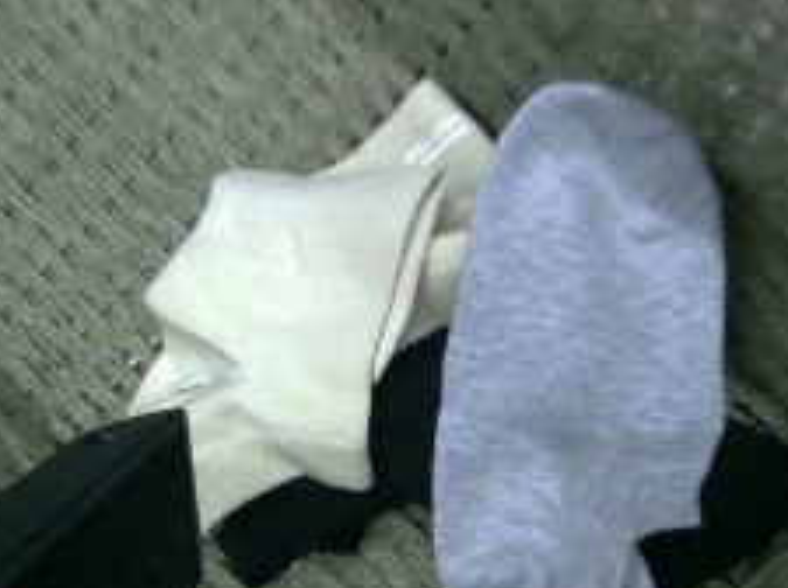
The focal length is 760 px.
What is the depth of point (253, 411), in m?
0.212
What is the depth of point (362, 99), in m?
0.247
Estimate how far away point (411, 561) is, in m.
0.241
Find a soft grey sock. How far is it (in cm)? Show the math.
Position in the image: (579, 418)
Endpoints: (450, 352), (722, 403)
Span in pixels = √((722 − 450)² + (403 − 352)²) = 277 px
Physical span ≈ 7.1 cm
Depth = focal length × physical span / span in pixels = 760 × 7.1 / 277 = 19.5 cm
